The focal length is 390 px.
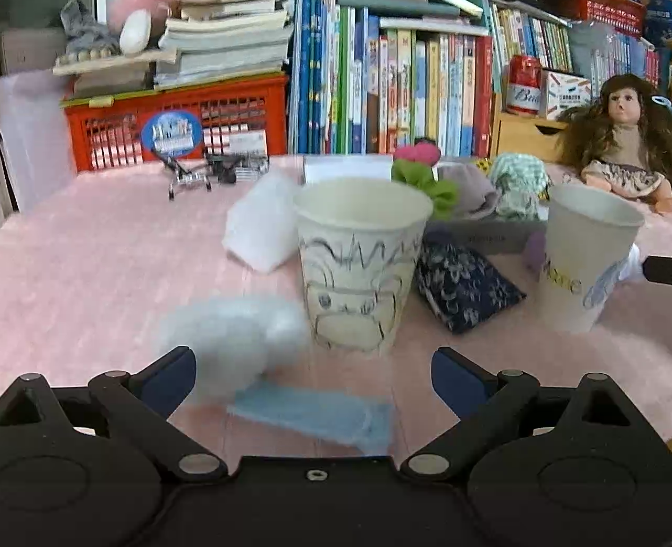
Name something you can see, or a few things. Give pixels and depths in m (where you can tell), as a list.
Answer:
- dark blue patterned pouch (465,286): 0.248 m
- white cotton tuft (234,340)
- light blue cloth (319,421): 0.175 m
- red crate (171,124): 0.545 m

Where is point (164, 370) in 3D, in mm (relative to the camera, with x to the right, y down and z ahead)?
(-50, 29, 106)

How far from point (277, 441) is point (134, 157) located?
1.841ft

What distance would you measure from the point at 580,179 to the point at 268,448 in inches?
25.30

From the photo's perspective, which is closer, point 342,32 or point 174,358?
point 174,358

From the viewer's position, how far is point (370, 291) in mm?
194

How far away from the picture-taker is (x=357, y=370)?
215mm

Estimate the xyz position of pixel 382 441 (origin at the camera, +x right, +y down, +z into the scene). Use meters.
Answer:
(0.023, 0.079, 0.171)

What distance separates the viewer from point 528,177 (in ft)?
1.19

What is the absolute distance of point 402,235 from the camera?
0.18 meters

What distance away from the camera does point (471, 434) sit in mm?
70

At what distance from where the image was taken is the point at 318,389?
202 mm

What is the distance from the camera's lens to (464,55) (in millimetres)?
588

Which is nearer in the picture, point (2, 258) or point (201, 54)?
point (2, 258)

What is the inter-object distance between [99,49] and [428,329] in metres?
0.62

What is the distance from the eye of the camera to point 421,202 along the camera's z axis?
8.06 inches

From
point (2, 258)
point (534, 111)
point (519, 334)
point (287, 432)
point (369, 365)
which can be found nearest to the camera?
point (287, 432)
